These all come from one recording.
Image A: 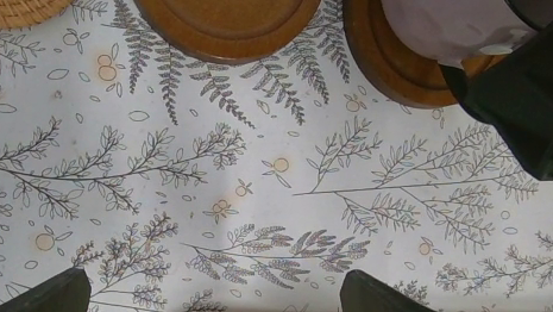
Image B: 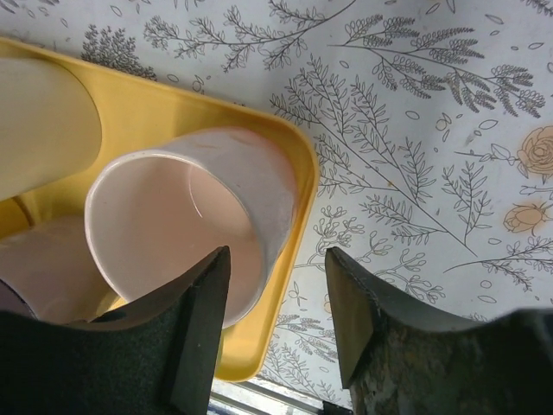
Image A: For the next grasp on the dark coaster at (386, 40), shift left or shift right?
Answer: right
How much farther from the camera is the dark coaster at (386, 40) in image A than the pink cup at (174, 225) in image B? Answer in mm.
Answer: 57
